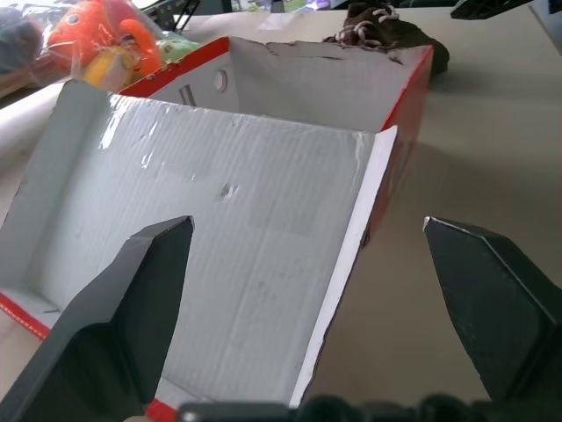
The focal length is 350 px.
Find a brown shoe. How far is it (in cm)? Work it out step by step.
Pixel: (371, 25)
Opposite edges: (345, 19), (447, 50)
Apparent span = √((447 - 345)² + (50 - 19)²) = 107 px
Physical span ≈ 12.0 cm
Depth = focal length × physical span / apparent span = 350 × 12.0 / 107 = 39.3 cm
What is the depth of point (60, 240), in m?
0.203
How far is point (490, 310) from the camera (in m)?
0.074
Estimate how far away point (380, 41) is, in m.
0.363
